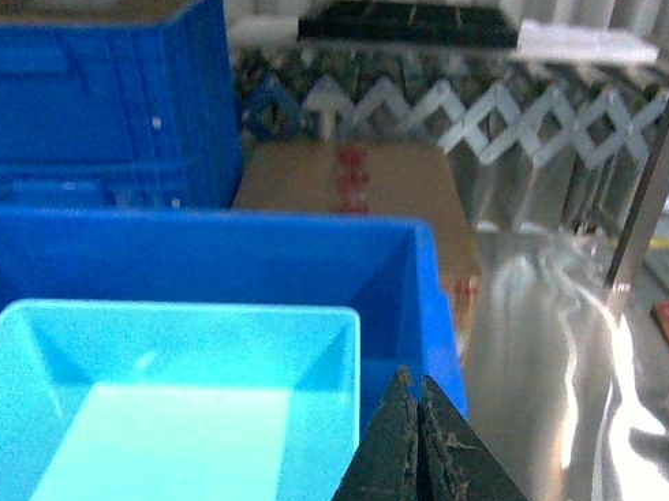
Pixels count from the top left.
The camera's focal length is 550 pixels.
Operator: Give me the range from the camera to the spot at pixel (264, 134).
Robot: 1.160 meters
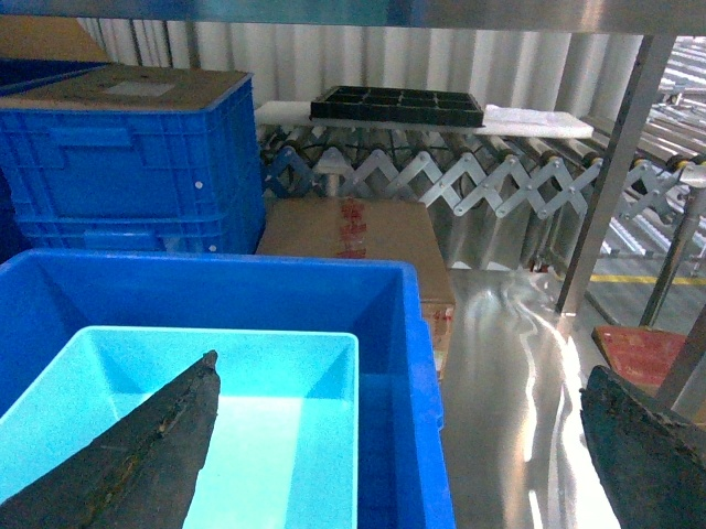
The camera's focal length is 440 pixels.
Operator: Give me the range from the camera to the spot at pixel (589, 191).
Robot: 1.145 meters
